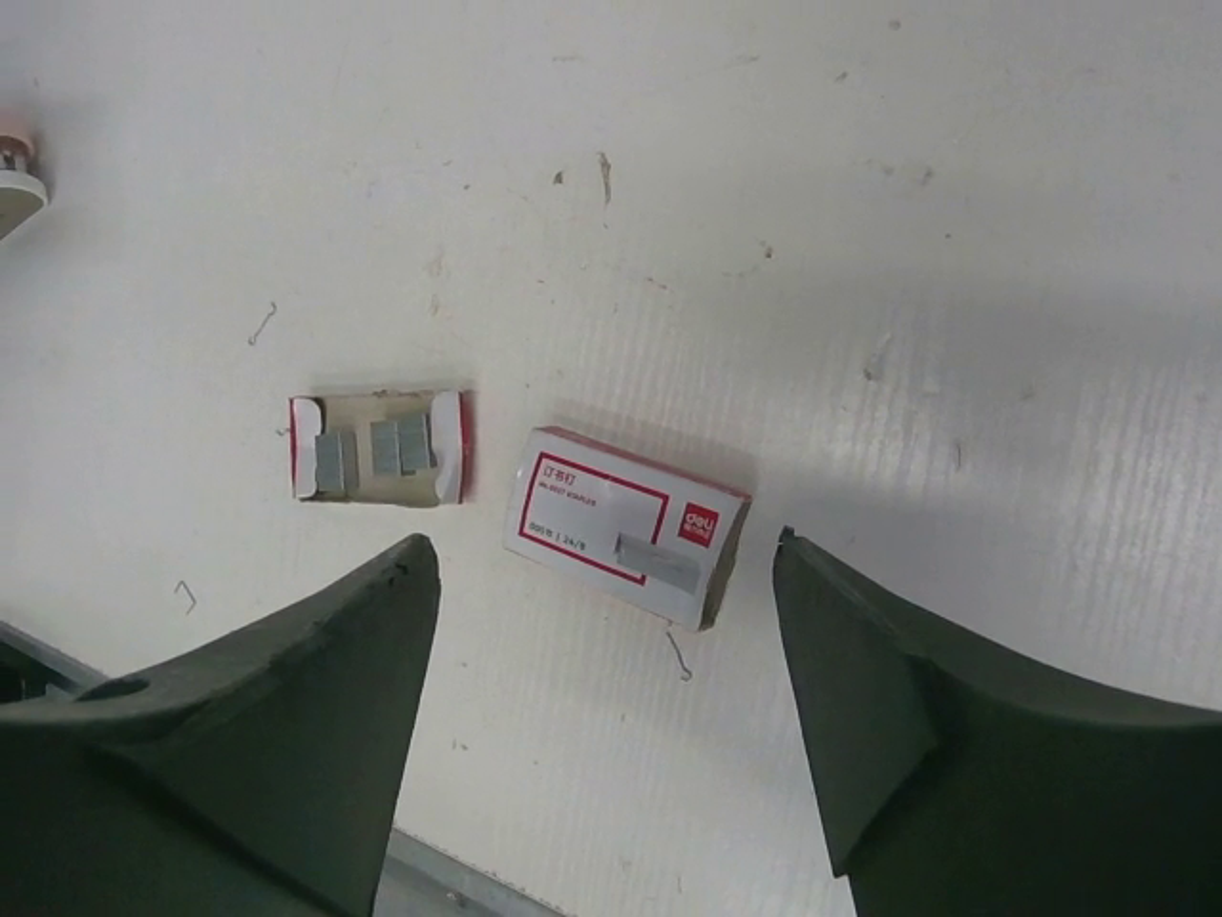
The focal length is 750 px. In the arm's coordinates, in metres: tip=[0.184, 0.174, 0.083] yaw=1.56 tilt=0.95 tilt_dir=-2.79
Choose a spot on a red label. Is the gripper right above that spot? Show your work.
Red label: at (697, 524)
Spot straight below the gripper: (701, 525)
Error right in the image ≈ -0.001 m
Error up in the image ≈ 0.001 m
Image right, in the arm's axes = (cos(yaw), sin(yaw)) = (cos(1.56), sin(1.56)) = (0.011, 1.000)
Image up, in the arm's axes = (-sin(yaw), cos(yaw)) = (-1.000, 0.011)
Move = error right × image right + error up × image up = -0.001 × (0.011, 1.000) + 0.001 × (-1.000, 0.011) = (-0.001, -0.001) m
Goal = tip + move = (0.184, 0.174) + (-0.001, -0.001) = (0.183, 0.173) m
Length of the move = √((-0.001)² + (-0.001)²) = 0.001 m
Lined up (within 0.02 m)? 0.001 < 0.02, so yes
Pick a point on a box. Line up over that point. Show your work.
Box: at (634, 526)
Spot straight below the gripper: (701, 525)
Error right in the image ≈ -0.019 m
Error up in the image ≈ -0.001 m
Image right, in the arm's axes = (cos(yaw), sin(yaw)) = (cos(1.56), sin(1.56)) = (0.011, 1.000)
Image up, in the arm's axes = (-sin(yaw), cos(yaw)) = (-1.000, 0.011)
Move = error right × image right + error up × image up = -0.019 × (0.011, 1.000) + (-0.001) × (-1.000, 0.011) = (0.001, -0.019) m
Goal = tip + move = (0.184, 0.174) + (0.001, -0.019) = (0.185, 0.155) m
Length of the move = √(0.001² + (-0.019)²) = 0.019 m
Lined up to begin with (within 0.02 m)? 0.019 < 0.02, so yes
